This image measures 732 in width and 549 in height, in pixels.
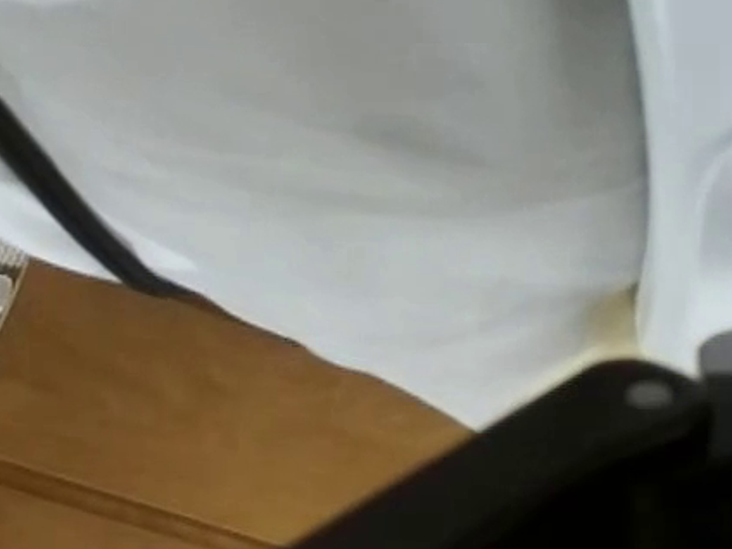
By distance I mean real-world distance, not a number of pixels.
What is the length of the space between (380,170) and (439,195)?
0.010m

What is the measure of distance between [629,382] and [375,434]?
1097 millimetres

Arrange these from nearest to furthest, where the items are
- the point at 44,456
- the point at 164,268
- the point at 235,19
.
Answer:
1. the point at 235,19
2. the point at 164,268
3. the point at 44,456

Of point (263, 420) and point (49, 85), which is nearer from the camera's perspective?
point (49, 85)

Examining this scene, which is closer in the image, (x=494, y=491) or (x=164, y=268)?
(x=494, y=491)

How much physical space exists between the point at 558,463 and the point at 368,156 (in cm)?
9.3

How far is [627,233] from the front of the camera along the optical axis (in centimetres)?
20.2

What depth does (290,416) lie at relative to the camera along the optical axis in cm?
118.1

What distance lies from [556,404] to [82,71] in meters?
0.099

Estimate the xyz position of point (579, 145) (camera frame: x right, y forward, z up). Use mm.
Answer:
(32, 188, 19)

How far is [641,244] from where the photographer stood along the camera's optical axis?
0.671 feet

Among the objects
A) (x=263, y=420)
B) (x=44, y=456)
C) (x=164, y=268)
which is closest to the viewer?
(x=164, y=268)

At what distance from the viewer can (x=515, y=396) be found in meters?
0.238

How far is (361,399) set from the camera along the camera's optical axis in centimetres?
122.8

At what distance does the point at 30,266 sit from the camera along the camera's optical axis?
1.172 m

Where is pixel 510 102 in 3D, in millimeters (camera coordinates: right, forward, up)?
(21, 183, 25)

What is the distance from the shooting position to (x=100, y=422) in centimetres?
109.4

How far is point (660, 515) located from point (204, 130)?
0.102 m

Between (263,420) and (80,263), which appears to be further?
(263,420)

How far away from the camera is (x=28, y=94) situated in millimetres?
196

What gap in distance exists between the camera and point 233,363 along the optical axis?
3.909 ft

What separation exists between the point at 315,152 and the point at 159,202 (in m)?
0.031

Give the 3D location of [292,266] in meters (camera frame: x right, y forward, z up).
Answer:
(-0.012, 0.219, 0.002)
